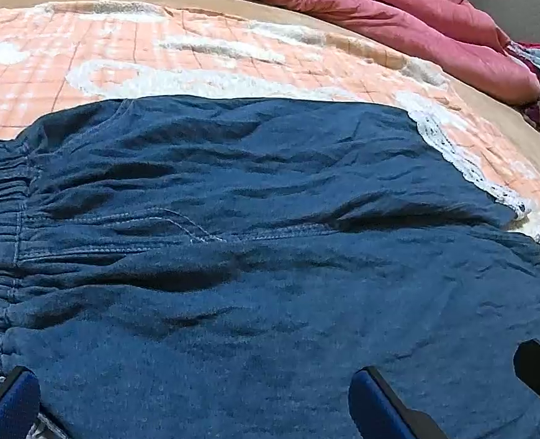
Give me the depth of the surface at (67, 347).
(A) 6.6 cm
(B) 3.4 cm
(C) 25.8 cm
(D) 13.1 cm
D
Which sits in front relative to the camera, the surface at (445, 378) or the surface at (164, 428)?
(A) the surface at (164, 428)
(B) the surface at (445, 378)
A
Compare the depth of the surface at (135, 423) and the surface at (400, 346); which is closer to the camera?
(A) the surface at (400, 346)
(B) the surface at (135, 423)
B
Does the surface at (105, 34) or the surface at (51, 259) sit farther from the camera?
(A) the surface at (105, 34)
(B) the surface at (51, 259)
A
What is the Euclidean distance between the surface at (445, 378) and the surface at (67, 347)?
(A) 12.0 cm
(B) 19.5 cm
B
